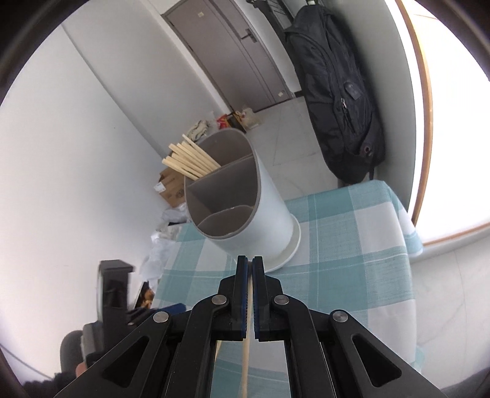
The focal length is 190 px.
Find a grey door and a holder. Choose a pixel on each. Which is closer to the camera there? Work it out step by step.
Grey door: at (232, 51), depth ~ 164.3 cm
Holder: at (260, 220), depth ~ 19.7 cm
Compare the depths: 19.7 < 164.3
Closer to the camera: holder
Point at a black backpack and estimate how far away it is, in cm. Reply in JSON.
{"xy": [340, 91], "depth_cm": 27.2}
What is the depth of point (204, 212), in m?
0.24
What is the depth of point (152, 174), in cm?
118.8
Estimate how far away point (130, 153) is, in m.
1.04
